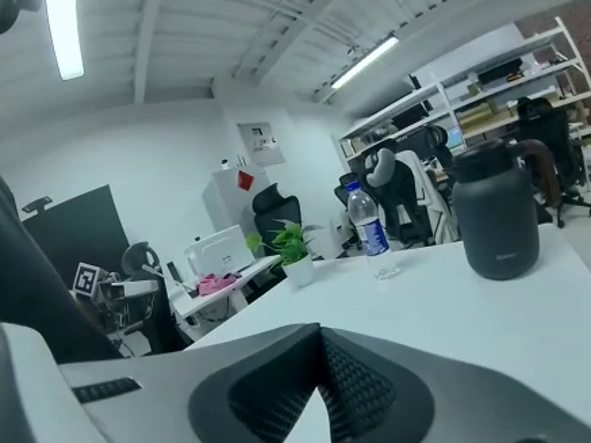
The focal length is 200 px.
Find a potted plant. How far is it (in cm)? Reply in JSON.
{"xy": [290, 243], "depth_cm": 60.9}
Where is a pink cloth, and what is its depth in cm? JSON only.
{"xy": [208, 283], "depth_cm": 95.7}
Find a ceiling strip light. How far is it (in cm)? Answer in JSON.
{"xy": [390, 44], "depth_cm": 194.5}
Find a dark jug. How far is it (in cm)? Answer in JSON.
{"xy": [491, 195], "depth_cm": 25.7}
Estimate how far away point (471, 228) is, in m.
0.298
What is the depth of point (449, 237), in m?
1.417
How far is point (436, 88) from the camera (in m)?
2.512
